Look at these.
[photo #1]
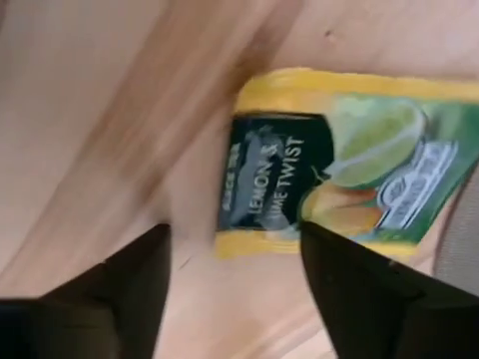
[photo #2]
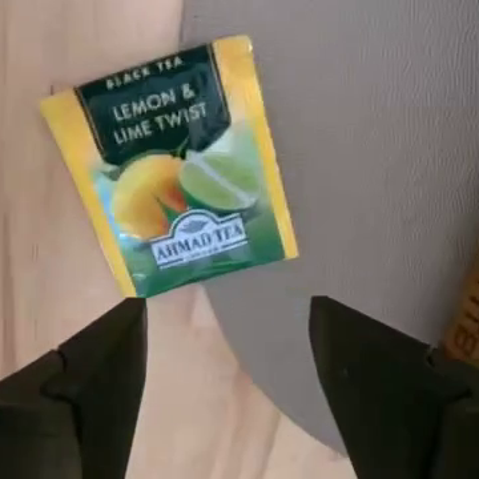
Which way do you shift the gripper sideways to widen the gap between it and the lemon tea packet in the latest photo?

right

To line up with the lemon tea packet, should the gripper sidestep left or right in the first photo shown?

right

